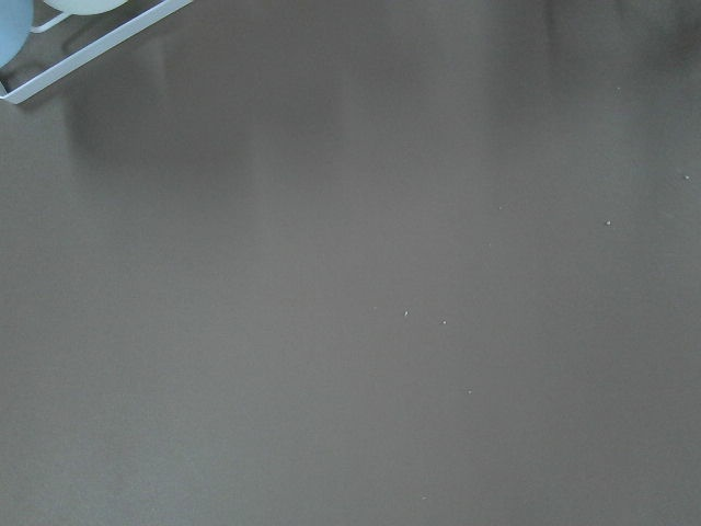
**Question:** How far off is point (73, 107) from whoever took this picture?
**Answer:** 33.8 cm

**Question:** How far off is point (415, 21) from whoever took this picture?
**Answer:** 33.7 cm

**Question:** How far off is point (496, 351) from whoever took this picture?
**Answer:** 35.2 cm

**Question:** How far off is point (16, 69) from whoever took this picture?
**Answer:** 33.6 cm

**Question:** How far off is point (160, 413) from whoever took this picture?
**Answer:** 35.3 cm

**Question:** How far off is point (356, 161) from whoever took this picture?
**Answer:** 34.3 cm

